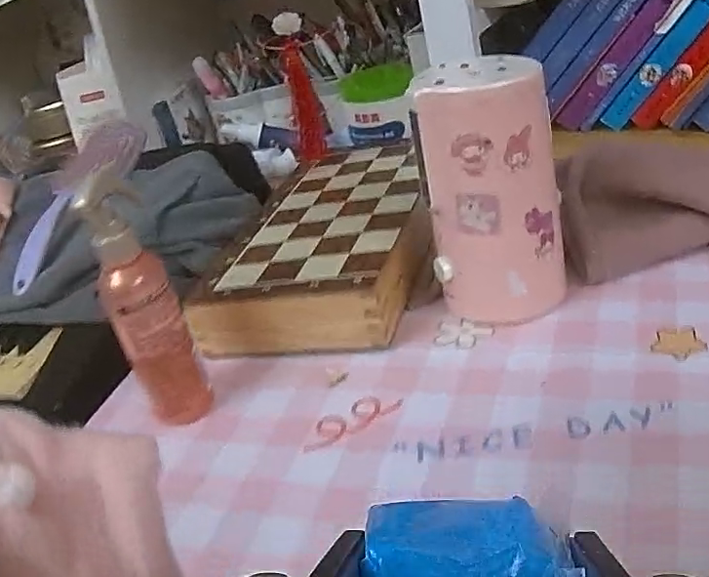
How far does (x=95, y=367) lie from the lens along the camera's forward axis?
53.0 centimetres

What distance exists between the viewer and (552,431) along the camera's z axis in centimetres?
37.5

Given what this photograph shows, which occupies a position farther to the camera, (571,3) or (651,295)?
(571,3)

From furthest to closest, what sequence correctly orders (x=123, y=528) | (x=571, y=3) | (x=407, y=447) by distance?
(x=571, y=3)
(x=407, y=447)
(x=123, y=528)

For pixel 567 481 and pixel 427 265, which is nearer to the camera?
pixel 567 481

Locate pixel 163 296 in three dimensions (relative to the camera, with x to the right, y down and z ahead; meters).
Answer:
(-0.114, 0.003, 0.425)

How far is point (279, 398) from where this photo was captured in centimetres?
45.8

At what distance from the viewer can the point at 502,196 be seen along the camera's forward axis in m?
0.425

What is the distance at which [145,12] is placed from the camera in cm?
80.9

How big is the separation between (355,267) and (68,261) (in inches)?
10.58

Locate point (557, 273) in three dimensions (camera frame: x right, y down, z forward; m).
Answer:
(0.131, -0.011, 0.464)

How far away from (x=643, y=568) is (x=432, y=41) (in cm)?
43.0

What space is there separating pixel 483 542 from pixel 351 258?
0.375 m

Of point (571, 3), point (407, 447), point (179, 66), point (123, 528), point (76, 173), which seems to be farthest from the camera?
point (179, 66)

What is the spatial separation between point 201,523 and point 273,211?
30.0cm

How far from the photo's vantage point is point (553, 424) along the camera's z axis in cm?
38.0

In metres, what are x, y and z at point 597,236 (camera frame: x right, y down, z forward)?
(0.168, -0.038, 0.489)

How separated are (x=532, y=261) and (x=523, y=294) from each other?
0.076ft

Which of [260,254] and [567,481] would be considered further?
[260,254]

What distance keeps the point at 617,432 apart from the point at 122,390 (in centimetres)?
34.5

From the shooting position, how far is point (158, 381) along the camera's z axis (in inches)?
17.34

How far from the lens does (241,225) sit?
617 mm

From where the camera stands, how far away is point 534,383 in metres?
0.415
